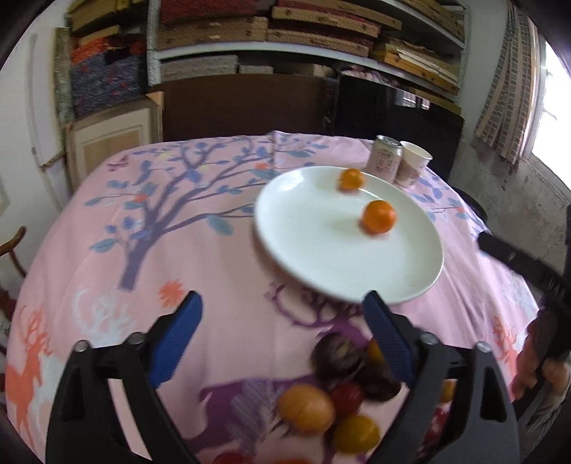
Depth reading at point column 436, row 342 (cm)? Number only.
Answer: 6
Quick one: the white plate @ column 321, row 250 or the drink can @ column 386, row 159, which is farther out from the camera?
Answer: drink can
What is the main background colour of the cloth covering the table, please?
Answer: Light pink
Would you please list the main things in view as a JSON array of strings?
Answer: ["table", "tablecloth", "plate", "fruits", "can", "cup", "gripper fingers", "shelves", "curtain"]
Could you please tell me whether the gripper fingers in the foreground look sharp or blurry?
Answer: Blurry
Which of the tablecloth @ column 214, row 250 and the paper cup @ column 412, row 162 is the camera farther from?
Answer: paper cup
